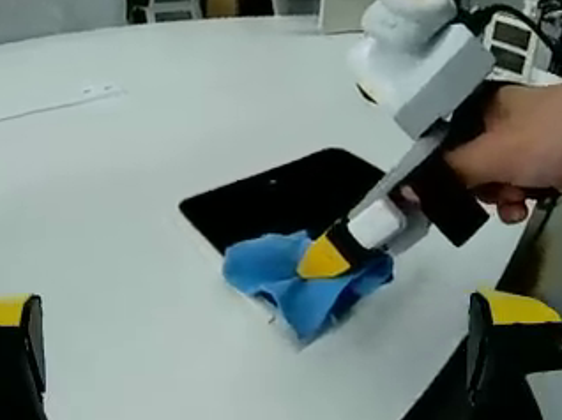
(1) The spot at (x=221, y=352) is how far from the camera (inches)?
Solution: around 9.2 inches
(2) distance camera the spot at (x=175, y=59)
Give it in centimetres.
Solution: around 75.7 centimetres
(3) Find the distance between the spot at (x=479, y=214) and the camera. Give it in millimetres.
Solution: around 168 millimetres
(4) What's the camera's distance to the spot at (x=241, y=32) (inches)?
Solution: around 41.2 inches
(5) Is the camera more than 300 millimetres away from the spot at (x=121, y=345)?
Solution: no
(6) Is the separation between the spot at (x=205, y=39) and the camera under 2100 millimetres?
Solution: yes
